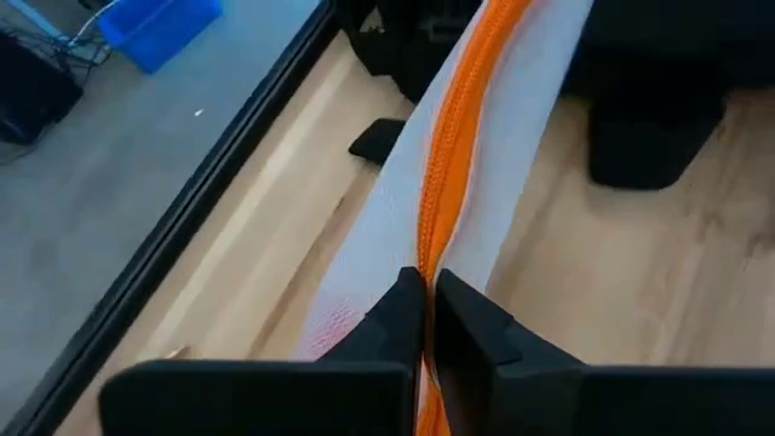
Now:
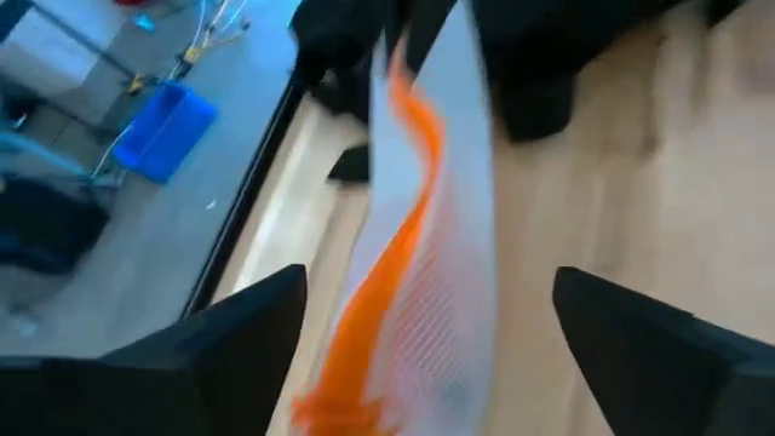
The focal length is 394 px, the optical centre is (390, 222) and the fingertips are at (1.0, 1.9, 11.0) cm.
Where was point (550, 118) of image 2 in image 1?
[659, 173]
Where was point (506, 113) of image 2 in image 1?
[595, 144]
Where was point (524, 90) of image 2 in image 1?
[632, 125]
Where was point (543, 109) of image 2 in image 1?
[650, 156]
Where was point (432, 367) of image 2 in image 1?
out of view
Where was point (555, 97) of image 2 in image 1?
[672, 147]
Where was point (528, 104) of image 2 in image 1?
[631, 144]
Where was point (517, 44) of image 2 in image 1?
[637, 58]
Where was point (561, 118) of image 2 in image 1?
[672, 177]
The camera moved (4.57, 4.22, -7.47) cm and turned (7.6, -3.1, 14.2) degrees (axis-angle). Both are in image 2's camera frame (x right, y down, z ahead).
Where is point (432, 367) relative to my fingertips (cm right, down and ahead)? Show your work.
Same point in image 1: out of view, so can't triangulate
Depth by eye ≈ 12.6 cm
Right of the camera = (x − centre x) × depth ÷ focal length = (432 − 390) × 12.6 ÷ 394 = 1.3 cm
Down from the camera = (y − centre y) × depth ÷ focal length = (367 − 222) × 12.6 ÷ 394 = 4.6 cm
Offset = (right, down, depth) − fingertips = (1.3, 4.6, 12.6) − (1.0, 1.9, 11.0) = (0.3, 2.7, 1.6) cm
Is that point where the fingertips would close? no
